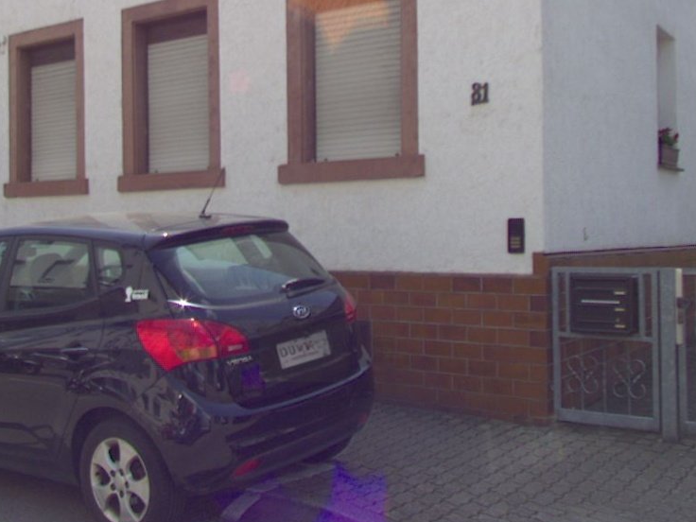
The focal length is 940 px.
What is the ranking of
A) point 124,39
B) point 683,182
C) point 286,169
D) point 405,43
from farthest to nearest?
point 683,182, point 124,39, point 286,169, point 405,43

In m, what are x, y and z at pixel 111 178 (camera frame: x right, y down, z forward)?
(-2.45, -0.83, 9.51)

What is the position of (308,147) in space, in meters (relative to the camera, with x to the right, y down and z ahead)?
(-0.35, -0.97, 8.24)

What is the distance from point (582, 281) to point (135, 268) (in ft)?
10.8

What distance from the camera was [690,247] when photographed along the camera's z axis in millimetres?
11095

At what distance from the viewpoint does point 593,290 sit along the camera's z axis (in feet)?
22.2

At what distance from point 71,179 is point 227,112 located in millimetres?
2226

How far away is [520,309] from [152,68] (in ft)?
14.9

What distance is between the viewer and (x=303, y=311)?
4981 millimetres

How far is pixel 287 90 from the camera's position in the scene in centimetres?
826

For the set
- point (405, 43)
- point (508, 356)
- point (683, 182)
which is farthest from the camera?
point (683, 182)

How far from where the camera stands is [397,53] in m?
7.83

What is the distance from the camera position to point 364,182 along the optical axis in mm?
7847

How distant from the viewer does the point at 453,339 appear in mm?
7356

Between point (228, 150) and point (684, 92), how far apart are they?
5.59 metres

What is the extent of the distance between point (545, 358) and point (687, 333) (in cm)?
97

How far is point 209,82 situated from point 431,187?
2.67 meters

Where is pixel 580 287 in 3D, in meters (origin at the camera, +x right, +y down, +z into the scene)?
(1.59, 0.17, 6.81)

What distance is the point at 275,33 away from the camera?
829 cm

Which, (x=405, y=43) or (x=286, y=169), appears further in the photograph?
(x=286, y=169)

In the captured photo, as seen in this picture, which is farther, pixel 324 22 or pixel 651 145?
pixel 651 145

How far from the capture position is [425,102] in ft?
24.6

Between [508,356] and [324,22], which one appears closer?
[508,356]
